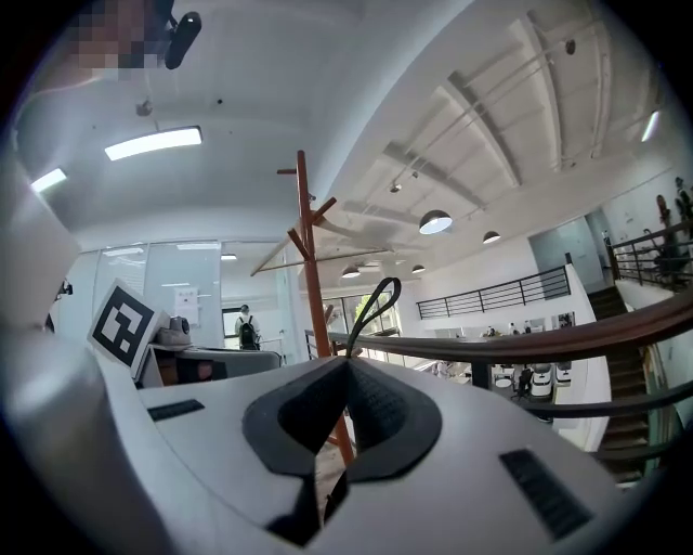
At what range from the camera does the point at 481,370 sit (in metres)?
0.40

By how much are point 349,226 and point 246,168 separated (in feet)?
8.83

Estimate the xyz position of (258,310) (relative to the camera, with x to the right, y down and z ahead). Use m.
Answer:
(-2.098, 0.791, 3.459)

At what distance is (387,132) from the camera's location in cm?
85.7

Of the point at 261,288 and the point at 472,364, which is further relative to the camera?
the point at 261,288

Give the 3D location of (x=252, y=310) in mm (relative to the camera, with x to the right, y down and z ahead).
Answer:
(-2219, 790, 3419)

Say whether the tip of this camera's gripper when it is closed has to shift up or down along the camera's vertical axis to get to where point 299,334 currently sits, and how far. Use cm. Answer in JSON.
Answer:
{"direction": "down", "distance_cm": 76.0}

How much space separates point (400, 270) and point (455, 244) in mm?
2187

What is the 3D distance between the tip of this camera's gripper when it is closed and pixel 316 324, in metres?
0.28

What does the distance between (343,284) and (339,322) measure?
147.5 cm

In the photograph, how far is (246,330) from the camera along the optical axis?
3155mm

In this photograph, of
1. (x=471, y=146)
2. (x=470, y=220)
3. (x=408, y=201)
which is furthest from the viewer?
(x=470, y=220)

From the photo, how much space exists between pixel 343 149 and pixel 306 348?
7.679 ft

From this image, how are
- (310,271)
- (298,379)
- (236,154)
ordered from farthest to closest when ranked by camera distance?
(236,154)
(310,271)
(298,379)

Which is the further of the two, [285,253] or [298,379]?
[285,253]

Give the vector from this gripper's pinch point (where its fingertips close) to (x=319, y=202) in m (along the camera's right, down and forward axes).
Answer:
(-0.287, -0.800, 1.446)

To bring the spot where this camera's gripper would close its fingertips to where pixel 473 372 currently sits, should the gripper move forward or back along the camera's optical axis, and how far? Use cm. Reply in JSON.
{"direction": "forward", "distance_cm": 31.0}

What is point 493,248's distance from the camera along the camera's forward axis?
13.672 feet

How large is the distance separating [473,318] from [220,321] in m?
6.79

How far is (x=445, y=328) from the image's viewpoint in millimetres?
5779

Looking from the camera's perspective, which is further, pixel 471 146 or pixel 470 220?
pixel 470 220

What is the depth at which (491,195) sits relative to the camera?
3546mm

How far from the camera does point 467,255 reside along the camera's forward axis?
4.84 metres

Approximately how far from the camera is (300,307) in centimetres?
228.6

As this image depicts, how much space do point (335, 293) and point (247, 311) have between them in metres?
3.08

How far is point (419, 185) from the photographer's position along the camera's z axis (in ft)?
10.13

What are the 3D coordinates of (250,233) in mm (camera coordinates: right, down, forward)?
(-1478, -642, 2203)
